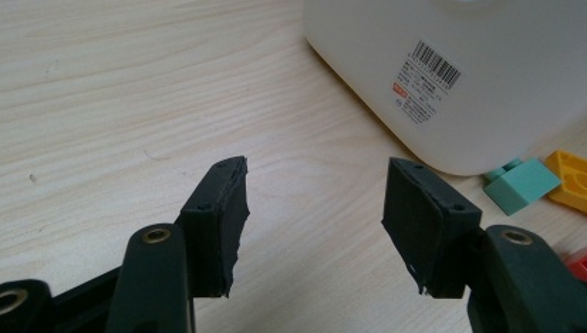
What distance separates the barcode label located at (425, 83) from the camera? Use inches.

Around 5.7in.

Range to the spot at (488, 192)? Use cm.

I'd say 17.4cm.

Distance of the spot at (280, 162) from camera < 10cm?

No.

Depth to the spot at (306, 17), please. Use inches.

Looks like 8.1in.

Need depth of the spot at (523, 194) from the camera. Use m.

Around 0.160m.

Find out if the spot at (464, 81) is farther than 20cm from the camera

No.

